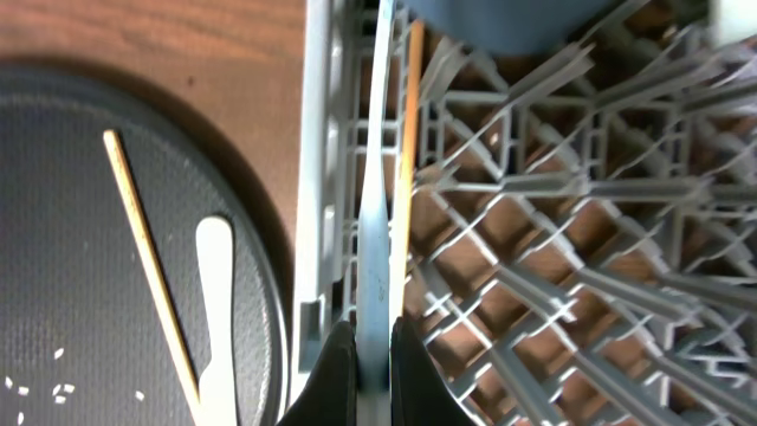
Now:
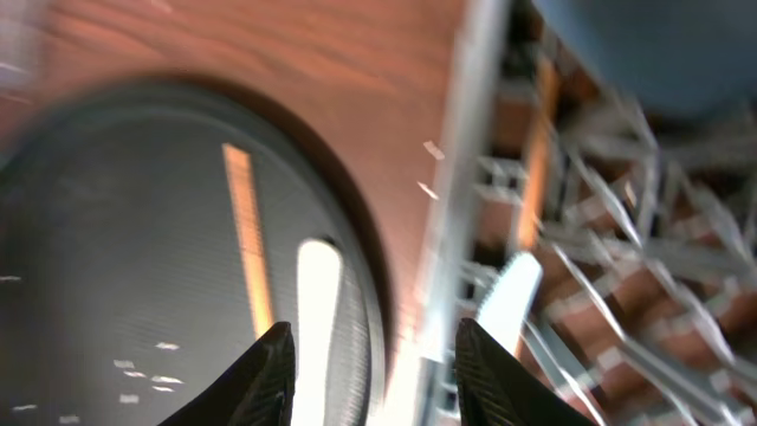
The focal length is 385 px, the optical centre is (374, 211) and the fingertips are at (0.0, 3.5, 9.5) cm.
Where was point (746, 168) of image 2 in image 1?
[580, 103]
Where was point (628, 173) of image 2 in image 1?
[485, 115]
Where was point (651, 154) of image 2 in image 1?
[501, 95]
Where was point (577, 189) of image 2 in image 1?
[444, 136]
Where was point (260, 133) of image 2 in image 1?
[136, 114]
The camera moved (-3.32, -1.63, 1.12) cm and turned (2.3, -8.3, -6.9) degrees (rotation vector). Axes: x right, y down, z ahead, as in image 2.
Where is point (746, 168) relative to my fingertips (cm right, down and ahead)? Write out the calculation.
In image 1: (580, 103)
Lens distortion: small
With the camera's turn undone = (580, 103) rotated by (-2.3, 8.3, 6.9) degrees = (668, 141)
Disparity in x = 668 − 746 = -78 px
Pixels from centre = 668 − 374 = 294 px
Depth = (focal length × move right − pixels from centre × move ahead) ÷ disparity = (385 × (-3.32) − 294 × 1.12) ÷ (-78) = (-1278.2 − 329.28) ÷ (-78) = -1607.48 ÷ (-78) = 20.6 cm
Right of the camera ≈ 20.1 cm
Down from the camera ≈ -2.3 cm
Offset = (right, down, depth) − fingertips = (20.1, -2.3, 20.6) − (0.0, 3.5, 9.5) = (20.1, -5.8, 11.1) cm
If I closed now, would that point be between the fingertips? no
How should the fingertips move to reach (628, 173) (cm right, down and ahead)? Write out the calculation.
In image 1: (485, 115)
Lens distortion: small
With the camera's turn undone = (485, 115) rotated by (-2.3, 8.3, 6.9) degrees = (558, 144)
Disparity in x = 558 − 628 = -70 px
Pixels from centre = 558 − 374 = 184 px
Depth = (focal length × move right − pixels from centre × move ahead) ÷ disparity = (385 × (-3.32) − 184 × 1.12) ÷ (-70) = (-1278.2 − 206.08) ÷ (-70) = -1484.28 ÷ (-70) = 21.2 cm
Right of the camera = (x − centre x) × depth ÷ focal length = (628 − 374) × 21.2 ÷ 385 = 14.0 cm
Down from the camera = (y − centre y) × depth ÷ focal length = (173 − 211) × 21.2 ÷ 385 = -2.1 cm
Offset = (right, down, depth) − fingertips = (14.0, -2.1, 21.2) − (0.0, 3.5, 9.5) = (14.0, -5.6, 11.7) cm
If I closed now, would that point be between the fingertips? no
